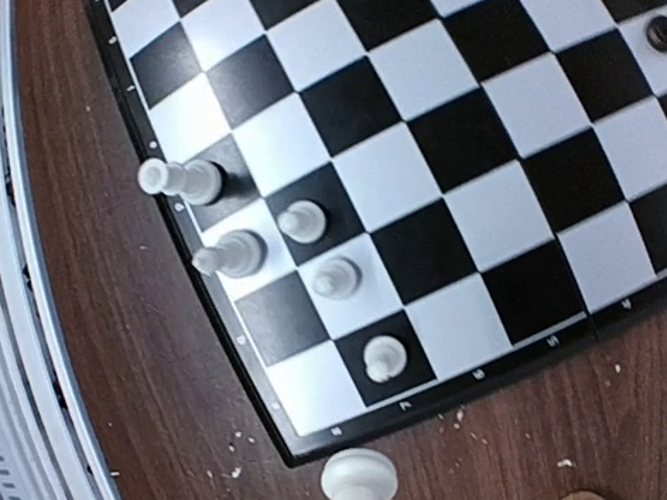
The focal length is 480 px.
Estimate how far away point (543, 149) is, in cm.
16.2
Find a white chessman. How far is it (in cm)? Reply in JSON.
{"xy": [195, 181], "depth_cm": 17.8}
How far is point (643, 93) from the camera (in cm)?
14.9
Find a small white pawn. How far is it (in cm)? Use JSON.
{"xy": [236, 256], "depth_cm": 18.0}
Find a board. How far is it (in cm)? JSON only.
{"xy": [478, 112], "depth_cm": 16.5}
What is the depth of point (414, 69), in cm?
16.7
